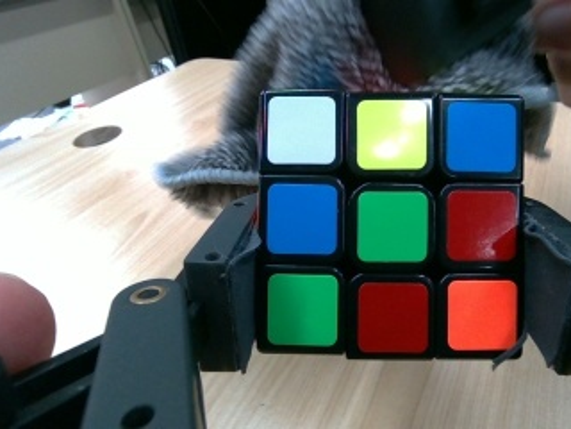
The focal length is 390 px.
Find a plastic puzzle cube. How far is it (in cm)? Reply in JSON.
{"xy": [391, 263], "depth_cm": 8.9}
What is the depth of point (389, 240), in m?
0.089
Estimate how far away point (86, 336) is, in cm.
20.8
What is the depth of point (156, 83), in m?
0.535
